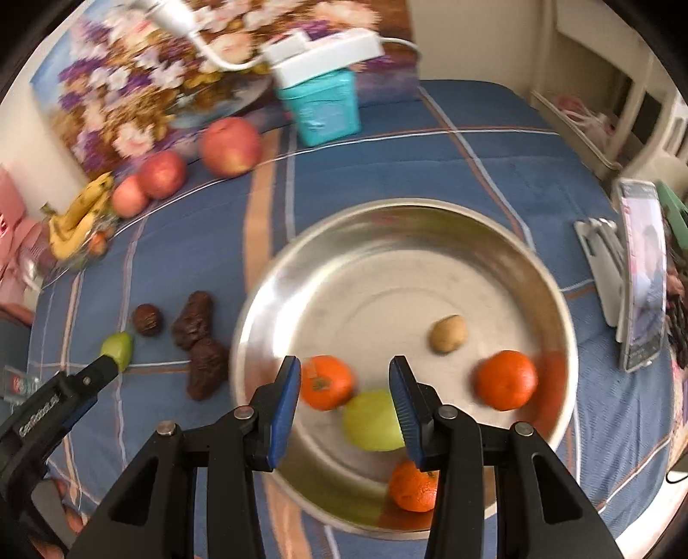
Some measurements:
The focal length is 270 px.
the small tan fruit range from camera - 15.4 centimetres
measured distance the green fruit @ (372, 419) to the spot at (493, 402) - 7.6 centimetres
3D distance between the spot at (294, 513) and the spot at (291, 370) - 13.5 centimetres
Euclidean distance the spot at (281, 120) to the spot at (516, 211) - 31.3 centimetres
